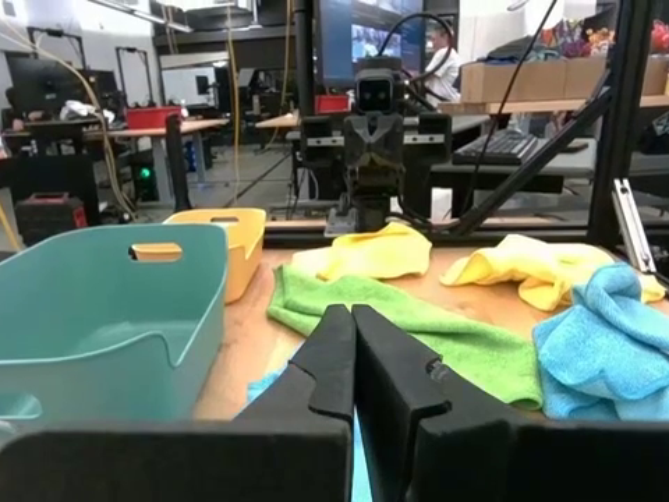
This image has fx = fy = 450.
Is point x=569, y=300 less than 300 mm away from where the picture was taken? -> no
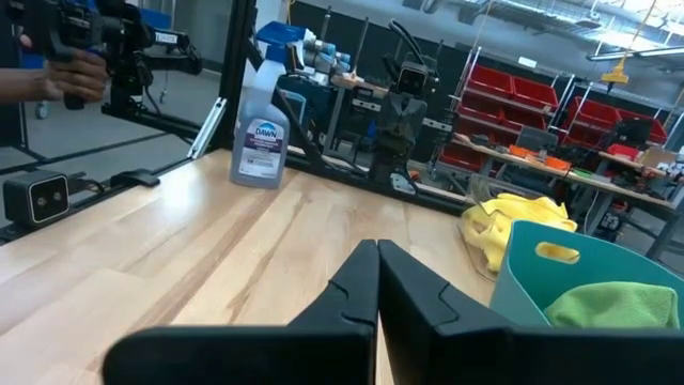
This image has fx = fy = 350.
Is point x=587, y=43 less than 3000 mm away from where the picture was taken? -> no
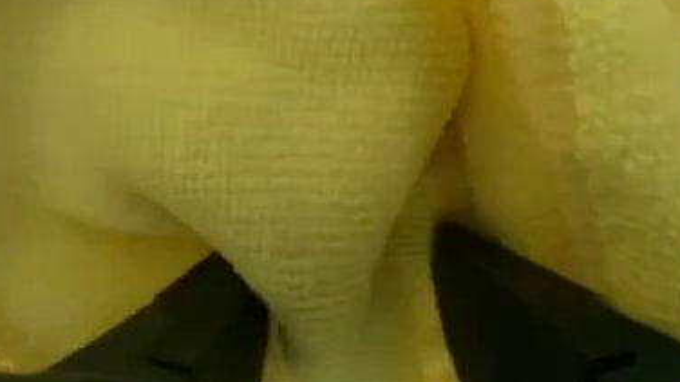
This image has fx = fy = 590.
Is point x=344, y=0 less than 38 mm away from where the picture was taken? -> no
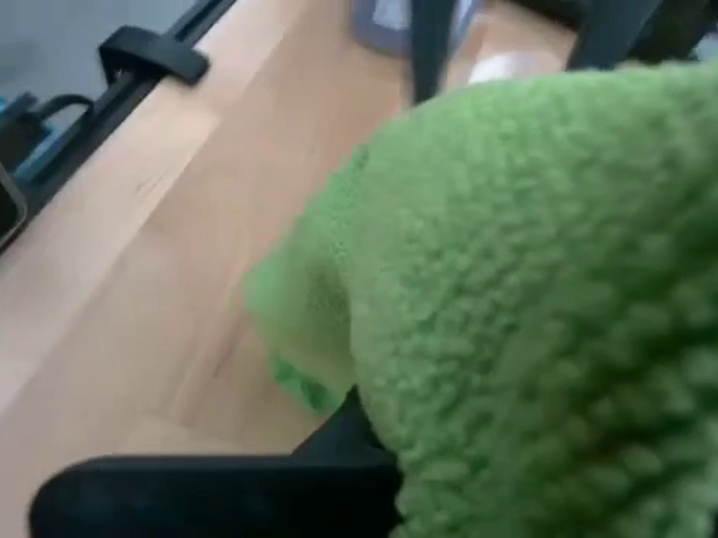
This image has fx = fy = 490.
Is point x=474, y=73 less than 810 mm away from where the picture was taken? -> yes
